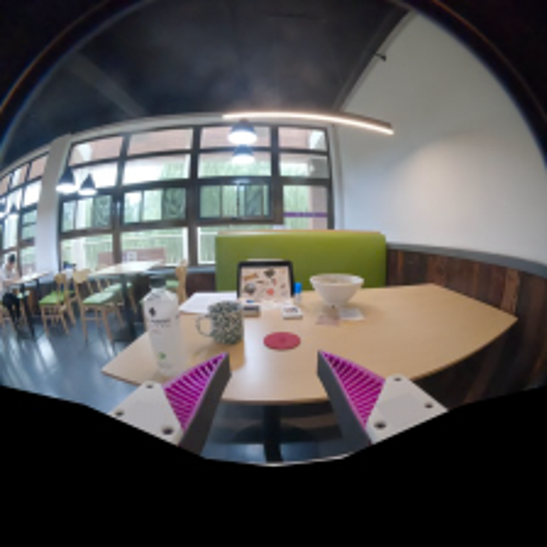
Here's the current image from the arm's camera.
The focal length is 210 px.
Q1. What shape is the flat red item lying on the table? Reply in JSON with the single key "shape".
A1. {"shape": "round"}

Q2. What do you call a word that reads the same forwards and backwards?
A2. A palindrome

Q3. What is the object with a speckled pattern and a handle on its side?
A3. A mug

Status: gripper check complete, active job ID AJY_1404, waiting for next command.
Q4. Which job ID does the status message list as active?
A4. AJY_1404

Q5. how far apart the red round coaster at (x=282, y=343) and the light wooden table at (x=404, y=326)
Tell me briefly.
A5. Around 36.9cm.

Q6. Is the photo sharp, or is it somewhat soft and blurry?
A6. Somewhat soft and blurry

